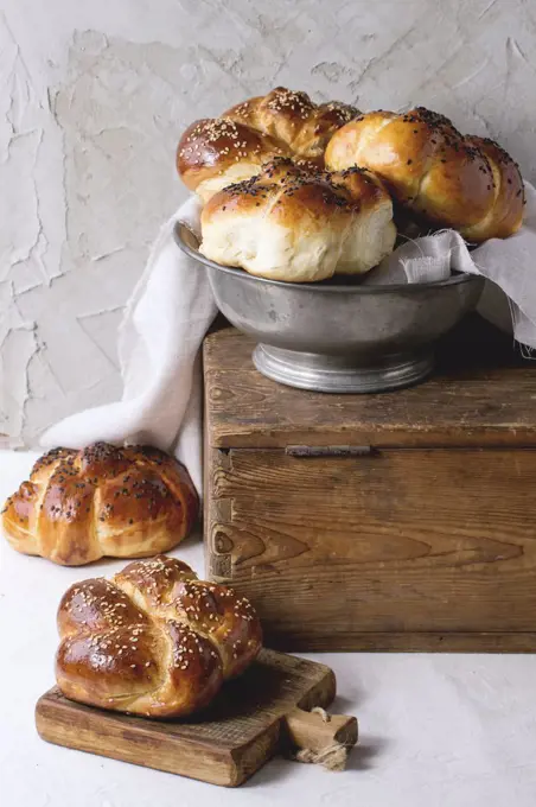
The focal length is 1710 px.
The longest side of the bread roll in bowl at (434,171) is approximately 0.16 metres.
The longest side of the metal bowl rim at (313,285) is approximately 0.24 metres.
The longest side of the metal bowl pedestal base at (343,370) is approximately 0.14 metres.
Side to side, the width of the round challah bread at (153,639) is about 0.15 metres.
